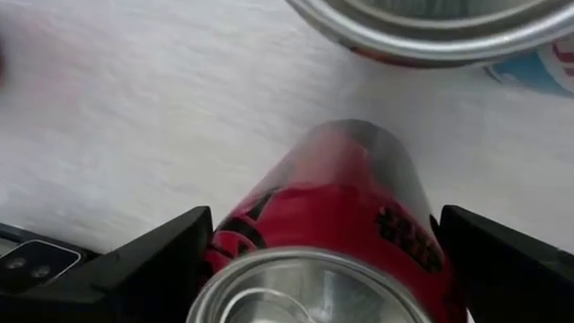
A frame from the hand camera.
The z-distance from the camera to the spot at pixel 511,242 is 0.081 m.
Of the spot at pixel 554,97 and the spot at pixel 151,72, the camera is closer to the spot at pixel 554,97.
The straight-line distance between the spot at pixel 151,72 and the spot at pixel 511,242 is 0.188 m.
